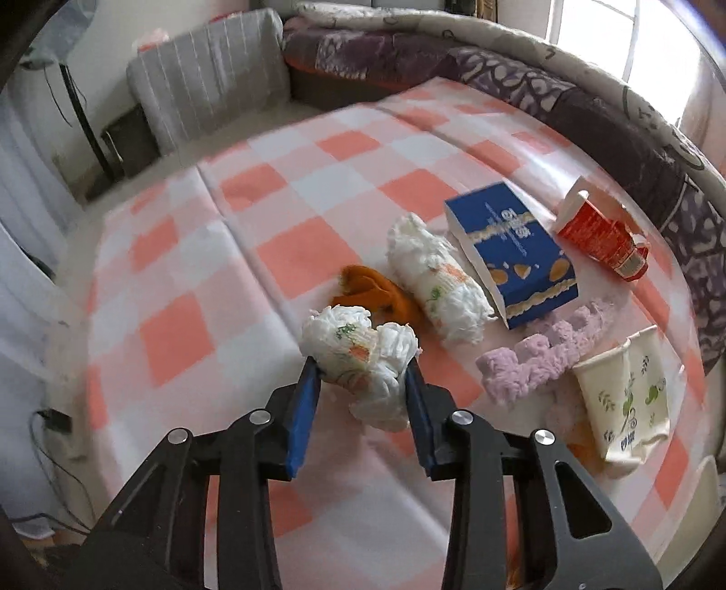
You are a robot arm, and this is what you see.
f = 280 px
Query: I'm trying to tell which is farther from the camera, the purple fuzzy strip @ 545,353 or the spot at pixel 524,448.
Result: the purple fuzzy strip @ 545,353
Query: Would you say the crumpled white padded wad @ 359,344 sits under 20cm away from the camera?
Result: yes
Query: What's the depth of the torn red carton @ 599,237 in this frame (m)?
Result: 0.162m
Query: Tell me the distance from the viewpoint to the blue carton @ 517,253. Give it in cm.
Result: 15.3cm
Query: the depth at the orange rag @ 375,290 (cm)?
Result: 14.7cm
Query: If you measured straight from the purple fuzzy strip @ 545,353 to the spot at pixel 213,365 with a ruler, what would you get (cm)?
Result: 18.3cm
